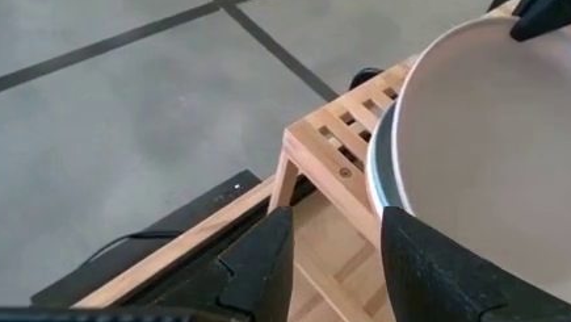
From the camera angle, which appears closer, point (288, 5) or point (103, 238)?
point (103, 238)

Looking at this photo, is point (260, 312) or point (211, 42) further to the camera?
point (211, 42)

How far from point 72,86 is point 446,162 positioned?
1658 mm

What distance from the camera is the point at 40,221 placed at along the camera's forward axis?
51.12 inches

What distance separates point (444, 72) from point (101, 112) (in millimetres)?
1518

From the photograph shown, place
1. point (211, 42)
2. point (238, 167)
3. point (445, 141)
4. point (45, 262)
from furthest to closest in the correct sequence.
point (211, 42), point (238, 167), point (45, 262), point (445, 141)

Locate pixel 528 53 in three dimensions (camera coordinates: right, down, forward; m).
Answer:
(0.165, -0.073, 0.278)

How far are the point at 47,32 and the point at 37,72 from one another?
24.3 cm

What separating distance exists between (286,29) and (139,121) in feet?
2.780

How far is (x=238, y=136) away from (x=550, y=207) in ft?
4.523

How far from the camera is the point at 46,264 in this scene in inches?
48.27

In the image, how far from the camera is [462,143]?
0.861 feet

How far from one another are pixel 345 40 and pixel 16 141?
1.420m

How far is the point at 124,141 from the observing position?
150.8cm

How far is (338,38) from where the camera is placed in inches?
79.75

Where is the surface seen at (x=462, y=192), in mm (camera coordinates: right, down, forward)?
(108, 19, 254)

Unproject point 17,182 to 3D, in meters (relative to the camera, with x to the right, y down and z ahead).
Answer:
(-0.838, 0.065, 1.364)

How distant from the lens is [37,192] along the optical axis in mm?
1351

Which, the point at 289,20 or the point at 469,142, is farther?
the point at 289,20

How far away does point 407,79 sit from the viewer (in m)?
0.251

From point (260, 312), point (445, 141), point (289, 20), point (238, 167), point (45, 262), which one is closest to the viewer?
point (260, 312)

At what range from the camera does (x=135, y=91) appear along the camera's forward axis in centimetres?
165.2

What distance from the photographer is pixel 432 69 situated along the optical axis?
261 millimetres
